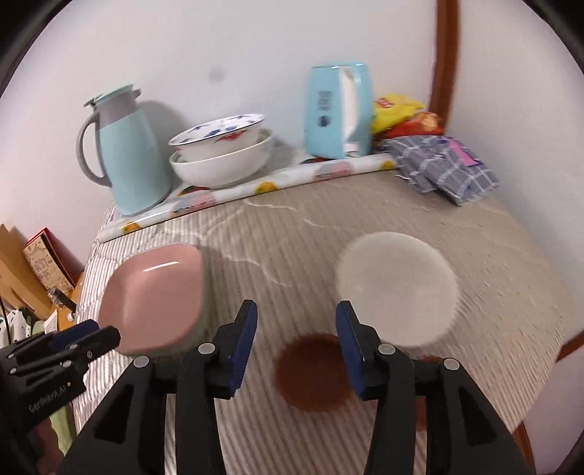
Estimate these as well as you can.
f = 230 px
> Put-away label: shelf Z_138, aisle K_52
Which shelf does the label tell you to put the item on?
Shelf Z_138
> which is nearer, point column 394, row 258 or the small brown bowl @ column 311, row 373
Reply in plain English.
The small brown bowl @ column 311, row 373, I think.
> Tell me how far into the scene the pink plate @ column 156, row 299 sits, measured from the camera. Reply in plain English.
I'd estimate 231 millimeters.
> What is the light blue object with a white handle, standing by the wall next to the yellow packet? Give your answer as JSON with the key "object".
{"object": "kettle"}
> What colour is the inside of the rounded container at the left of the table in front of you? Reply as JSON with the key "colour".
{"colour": "pink"}
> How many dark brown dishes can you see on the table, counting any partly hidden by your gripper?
You can see two dark brown dishes.
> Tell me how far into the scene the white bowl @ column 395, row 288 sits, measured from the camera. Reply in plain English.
Somewhere near 211 millimeters.
